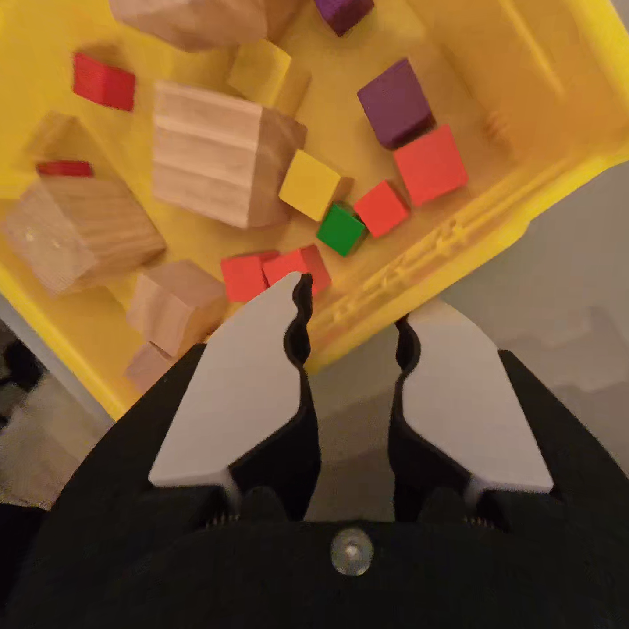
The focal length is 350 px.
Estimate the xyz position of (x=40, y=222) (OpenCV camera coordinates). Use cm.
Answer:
(-14.6, -5.1, 21.0)

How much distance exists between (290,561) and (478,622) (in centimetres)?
2.5

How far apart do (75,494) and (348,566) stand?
0.154 ft

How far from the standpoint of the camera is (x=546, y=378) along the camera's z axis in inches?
7.22

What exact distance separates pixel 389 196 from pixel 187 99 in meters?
0.095

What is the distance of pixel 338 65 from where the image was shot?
17.0 cm

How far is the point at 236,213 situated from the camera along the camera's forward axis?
0.534 ft

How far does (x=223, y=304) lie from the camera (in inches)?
9.15

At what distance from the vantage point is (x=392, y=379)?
8.67 inches

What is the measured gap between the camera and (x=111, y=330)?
0.858 ft

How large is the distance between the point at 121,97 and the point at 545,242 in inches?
9.63

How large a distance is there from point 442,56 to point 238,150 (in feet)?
0.332

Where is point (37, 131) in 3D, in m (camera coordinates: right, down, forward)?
(-0.162, -0.110, 0.229)

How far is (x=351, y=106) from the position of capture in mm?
175

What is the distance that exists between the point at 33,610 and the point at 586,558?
3.03 inches

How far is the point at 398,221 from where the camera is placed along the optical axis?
0.165 metres

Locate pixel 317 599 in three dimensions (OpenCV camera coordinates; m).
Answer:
(0.001, 0.036, 0.046)

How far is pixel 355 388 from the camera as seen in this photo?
0.762ft
